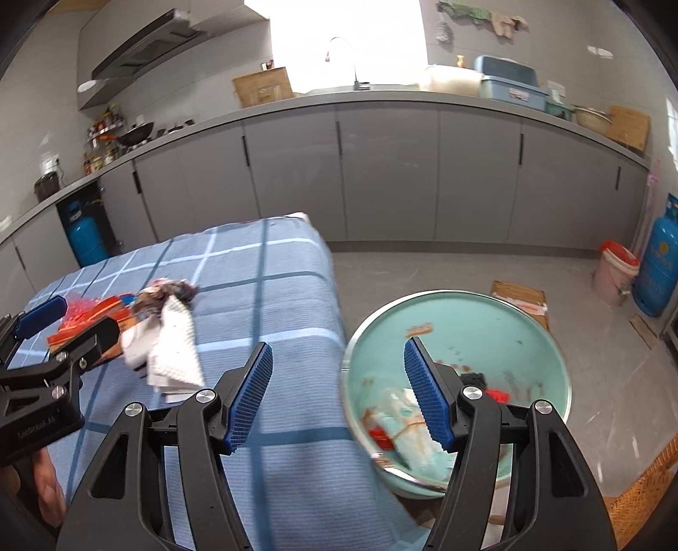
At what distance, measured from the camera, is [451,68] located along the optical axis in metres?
0.732

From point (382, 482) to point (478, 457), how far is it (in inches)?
5.56

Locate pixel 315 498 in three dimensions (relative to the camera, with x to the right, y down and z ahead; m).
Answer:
(-0.012, 0.136, 0.118)

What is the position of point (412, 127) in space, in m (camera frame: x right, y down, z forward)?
(0.313, -0.610, 0.905)

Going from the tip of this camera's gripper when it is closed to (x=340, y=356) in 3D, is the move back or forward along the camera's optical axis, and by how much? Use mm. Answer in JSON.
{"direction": "forward", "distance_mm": 101}

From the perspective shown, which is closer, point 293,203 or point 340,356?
point 340,356

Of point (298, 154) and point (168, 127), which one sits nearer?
point (298, 154)

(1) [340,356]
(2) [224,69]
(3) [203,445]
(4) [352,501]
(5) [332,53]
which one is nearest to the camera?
(3) [203,445]

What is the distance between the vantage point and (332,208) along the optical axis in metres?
1.172

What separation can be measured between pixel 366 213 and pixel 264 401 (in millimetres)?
1074

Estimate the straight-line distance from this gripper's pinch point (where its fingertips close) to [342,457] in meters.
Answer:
0.083

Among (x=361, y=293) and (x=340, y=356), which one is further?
(x=361, y=293)

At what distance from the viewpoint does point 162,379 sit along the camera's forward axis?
0.177m

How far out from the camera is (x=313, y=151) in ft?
3.368

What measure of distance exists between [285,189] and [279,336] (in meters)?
1.032

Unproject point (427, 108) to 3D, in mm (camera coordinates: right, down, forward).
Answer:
(370, -681, 842)

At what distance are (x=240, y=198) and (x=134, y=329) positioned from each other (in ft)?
3.604

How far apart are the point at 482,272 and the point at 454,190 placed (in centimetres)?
40.2

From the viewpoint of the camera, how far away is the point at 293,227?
1.493 ft

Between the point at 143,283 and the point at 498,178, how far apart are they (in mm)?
1297

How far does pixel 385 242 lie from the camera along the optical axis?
1243mm

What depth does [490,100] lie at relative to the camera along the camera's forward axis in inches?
29.32

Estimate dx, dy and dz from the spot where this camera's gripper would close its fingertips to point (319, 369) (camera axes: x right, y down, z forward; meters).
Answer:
(-0.014, 0.039, 0.078)

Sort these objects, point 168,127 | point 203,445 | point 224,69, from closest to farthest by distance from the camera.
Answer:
point 203,445
point 224,69
point 168,127

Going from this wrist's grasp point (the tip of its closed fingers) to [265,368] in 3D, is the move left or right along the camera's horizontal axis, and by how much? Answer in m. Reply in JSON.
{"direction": "left", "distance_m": 0.032}

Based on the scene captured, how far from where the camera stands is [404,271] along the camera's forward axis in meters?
1.162

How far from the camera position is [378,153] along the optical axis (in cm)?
99.5
